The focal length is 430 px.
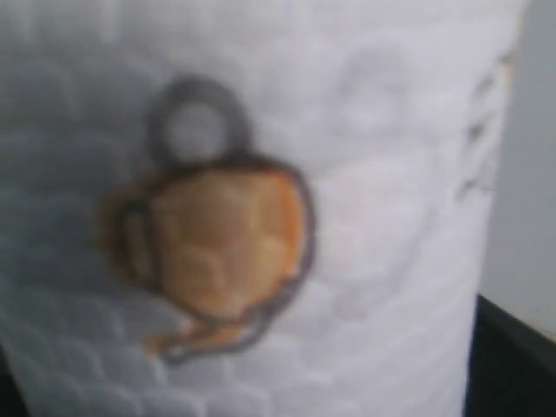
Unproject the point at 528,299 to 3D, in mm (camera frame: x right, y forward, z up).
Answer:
(214, 368, -93)

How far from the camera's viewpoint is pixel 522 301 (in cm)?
37.2

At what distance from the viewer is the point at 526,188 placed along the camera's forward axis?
340 mm

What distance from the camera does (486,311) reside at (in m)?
0.103

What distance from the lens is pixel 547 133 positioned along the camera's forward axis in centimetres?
31.6

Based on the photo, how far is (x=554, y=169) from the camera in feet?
1.053

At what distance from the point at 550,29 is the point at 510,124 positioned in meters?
0.071

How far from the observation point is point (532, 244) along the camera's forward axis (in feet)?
1.153

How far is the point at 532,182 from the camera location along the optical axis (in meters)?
0.335

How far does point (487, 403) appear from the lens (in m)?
0.100

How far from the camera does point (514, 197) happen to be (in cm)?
34.9

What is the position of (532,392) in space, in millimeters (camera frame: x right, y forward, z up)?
(50, 84, -39)

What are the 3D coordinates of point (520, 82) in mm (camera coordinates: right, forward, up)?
(179, 317, 79)

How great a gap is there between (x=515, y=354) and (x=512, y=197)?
0.298 metres
